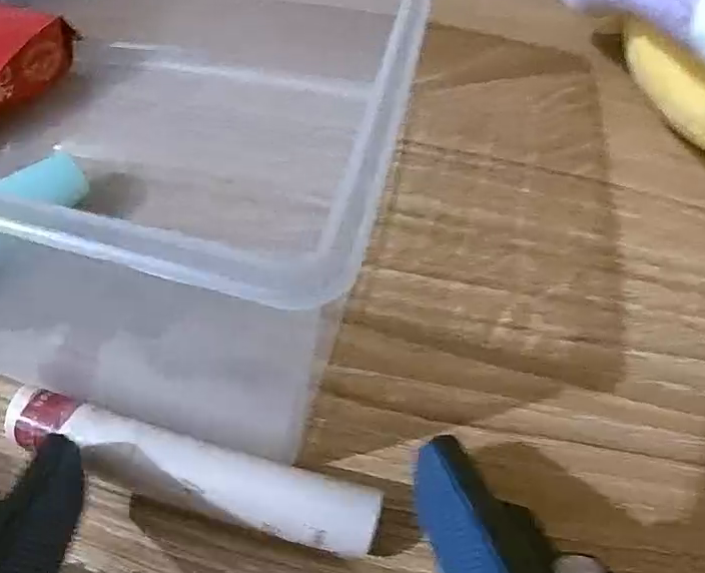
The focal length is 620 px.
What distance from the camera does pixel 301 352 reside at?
8.8cm

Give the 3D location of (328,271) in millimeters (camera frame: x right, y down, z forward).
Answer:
(-3, -2, 73)

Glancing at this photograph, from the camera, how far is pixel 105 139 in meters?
0.195

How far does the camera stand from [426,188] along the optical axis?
7.52 inches

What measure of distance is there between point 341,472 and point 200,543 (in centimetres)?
3.4

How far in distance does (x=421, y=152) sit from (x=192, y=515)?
5.28 inches

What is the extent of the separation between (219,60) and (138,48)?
36 mm

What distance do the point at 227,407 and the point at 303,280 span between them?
0.050 metres

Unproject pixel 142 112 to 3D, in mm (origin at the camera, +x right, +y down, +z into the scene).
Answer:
(-73, -63, 206)

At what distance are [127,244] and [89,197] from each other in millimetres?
119

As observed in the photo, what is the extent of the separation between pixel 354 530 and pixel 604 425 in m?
0.072

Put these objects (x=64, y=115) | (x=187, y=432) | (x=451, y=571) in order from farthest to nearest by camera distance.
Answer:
(x=64, y=115) > (x=187, y=432) > (x=451, y=571)

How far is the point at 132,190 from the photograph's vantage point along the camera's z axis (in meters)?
0.180

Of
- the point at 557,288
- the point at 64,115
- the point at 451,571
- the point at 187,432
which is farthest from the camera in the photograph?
the point at 64,115

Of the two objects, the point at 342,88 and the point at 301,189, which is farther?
the point at 342,88

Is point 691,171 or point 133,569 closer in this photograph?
point 133,569

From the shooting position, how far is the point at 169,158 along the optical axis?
19.1 cm

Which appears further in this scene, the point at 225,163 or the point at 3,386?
the point at 225,163

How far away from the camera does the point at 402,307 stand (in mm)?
162

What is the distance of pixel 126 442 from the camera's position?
0.385 feet

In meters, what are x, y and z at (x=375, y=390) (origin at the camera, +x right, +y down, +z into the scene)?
(0.006, 0.025, 0.146)

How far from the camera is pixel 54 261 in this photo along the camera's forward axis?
0.271 feet

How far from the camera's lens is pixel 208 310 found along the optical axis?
8.3cm
